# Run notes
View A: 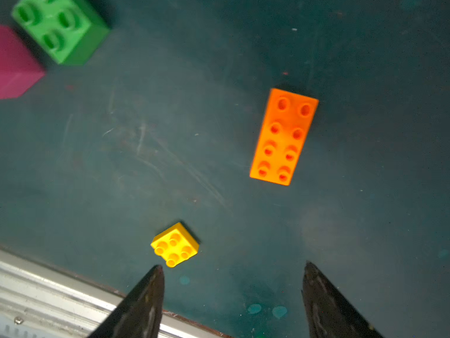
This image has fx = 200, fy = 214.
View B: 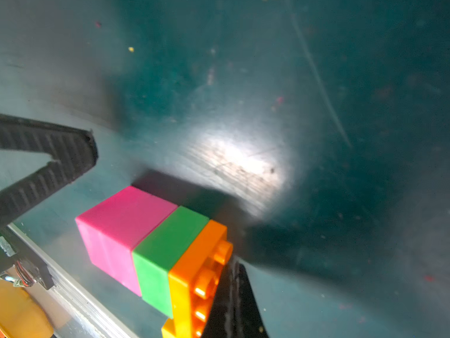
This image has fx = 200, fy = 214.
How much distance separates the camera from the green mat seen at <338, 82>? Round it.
6 cm
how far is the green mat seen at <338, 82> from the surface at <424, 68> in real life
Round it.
2 cm
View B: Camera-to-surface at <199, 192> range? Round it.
10 cm
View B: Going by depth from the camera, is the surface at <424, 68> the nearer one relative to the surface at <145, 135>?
yes
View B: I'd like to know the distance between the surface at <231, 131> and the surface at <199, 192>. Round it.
4 cm
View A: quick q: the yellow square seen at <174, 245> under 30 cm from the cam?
yes
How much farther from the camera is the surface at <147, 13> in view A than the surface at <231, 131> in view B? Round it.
5 cm
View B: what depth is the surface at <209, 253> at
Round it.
9 cm
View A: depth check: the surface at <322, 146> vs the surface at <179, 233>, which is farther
the surface at <179, 233>
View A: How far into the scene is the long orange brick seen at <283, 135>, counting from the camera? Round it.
14 cm
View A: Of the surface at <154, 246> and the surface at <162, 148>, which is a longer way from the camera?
the surface at <154, 246>
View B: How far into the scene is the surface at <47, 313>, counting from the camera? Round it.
49 cm
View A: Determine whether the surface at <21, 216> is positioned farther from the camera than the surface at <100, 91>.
yes
